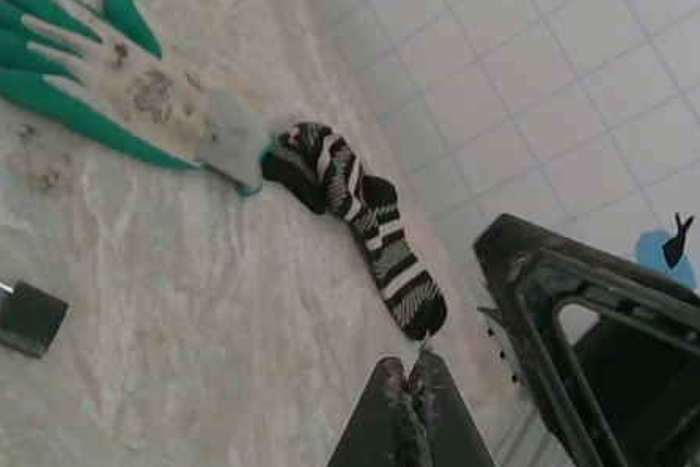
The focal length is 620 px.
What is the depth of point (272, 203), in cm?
50.8
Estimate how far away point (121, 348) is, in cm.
35.6
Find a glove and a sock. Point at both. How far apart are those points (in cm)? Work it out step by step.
Glove: at (88, 80), depth ≈ 39.8 cm
Sock: at (362, 213), depth ≈ 56.0 cm
Difference in the image plane ≈ 19.3 cm
Depth difference = 56.0 - 39.8 = 16.2 cm
Distance = √(difference in the image plane² + depth difference²) = √(19.3² + 16.2²) = 25.2 cm
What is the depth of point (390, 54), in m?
0.77
